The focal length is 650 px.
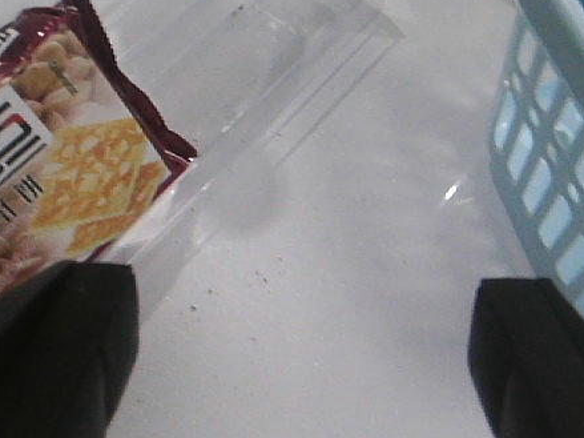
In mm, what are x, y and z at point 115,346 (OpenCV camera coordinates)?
(-27, 19, 102)

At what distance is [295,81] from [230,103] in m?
0.04

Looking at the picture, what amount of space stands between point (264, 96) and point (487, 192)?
149 mm

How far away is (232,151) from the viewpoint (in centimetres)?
39.3

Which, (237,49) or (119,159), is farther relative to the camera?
(237,49)

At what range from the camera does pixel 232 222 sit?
375mm

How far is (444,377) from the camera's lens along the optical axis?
339 mm

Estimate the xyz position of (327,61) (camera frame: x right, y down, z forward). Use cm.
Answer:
(2.3, -10.2, 41.6)

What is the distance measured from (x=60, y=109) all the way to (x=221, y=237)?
0.392 ft

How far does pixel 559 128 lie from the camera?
0.27 m

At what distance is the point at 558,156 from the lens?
0.913 feet

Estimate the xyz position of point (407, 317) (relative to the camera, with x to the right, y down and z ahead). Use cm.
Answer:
(6.2, 5.2, 35.1)

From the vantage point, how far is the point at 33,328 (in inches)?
3.69

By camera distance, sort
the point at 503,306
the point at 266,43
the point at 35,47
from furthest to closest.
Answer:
the point at 266,43
the point at 35,47
the point at 503,306

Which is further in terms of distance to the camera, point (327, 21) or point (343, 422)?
point (327, 21)

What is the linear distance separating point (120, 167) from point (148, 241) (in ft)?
0.19

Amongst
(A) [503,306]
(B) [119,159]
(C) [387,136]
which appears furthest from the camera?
(C) [387,136]

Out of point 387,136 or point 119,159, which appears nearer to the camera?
point 119,159

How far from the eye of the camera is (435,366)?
1.118ft

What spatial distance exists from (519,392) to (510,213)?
298 millimetres

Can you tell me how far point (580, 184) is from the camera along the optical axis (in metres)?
0.27

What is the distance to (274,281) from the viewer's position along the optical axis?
1.186 feet

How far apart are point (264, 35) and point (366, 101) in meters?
0.08
